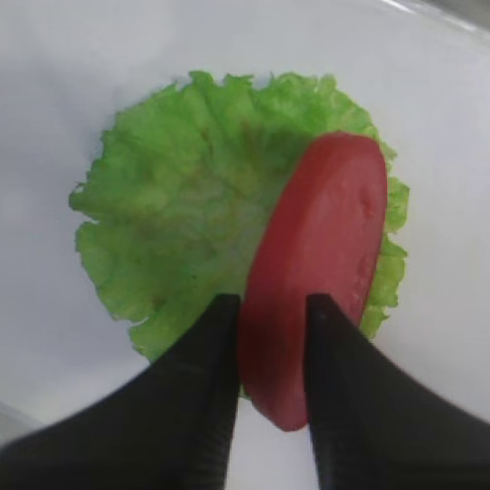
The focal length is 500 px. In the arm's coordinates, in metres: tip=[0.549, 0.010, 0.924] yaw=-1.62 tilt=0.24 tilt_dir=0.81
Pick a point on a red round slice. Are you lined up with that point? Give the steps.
Red round slice: at (322, 256)
Going straight down, the gripper lands at: (273, 367)
Offset right in the picture ≈ 0.009 m
Offset up in the picture ≈ 0.023 m
Picture right, in the arm's axes = (cos(yaw), sin(yaw)) = (cos(-1.62), sin(-1.62)) = (-0.049, -0.999)
Picture up, in the arm's axes = (-sin(yaw), cos(yaw)) = (0.999, -0.049)
Move = offset right · picture right + offset up · picture up = 0.009 · (-0.049, -0.999) + 0.023 · (0.999, -0.049) = (0.023, -0.010) m
Target = tip + move = (0.549, 0.010) + (0.023, -0.010) = (0.572, 0.000) m
Distance to move = √(0.023² + (-0.010)²) = 0.025 m
Lined up (within 0.02 m)? 0.025 ≥ 0.02, so no
